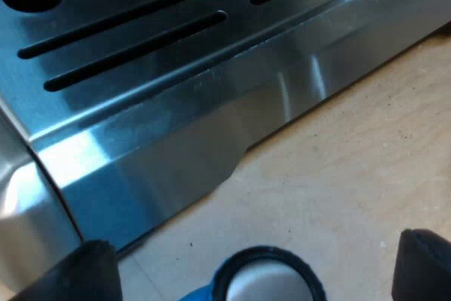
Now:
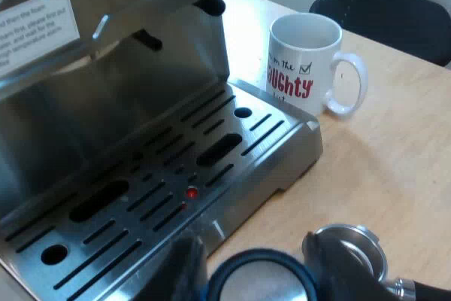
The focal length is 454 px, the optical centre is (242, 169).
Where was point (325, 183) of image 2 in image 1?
out of view
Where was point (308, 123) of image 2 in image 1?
out of view
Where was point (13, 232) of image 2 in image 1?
out of view
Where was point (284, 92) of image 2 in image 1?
out of view
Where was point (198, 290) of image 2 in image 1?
on the gripper
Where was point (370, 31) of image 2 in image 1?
out of view
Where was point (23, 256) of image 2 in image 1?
out of view
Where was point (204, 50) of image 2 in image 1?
out of view
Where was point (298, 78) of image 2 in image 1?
out of view
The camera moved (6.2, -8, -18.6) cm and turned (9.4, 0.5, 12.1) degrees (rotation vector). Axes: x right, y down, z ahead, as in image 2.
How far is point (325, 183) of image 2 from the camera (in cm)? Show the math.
Same point in image 1: out of view, so can't triangulate
Estimated depth ≈ 47.7 cm
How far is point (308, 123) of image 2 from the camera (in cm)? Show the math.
Same point in image 1: out of view, so can't triangulate
Estimated depth ≈ 45.9 cm
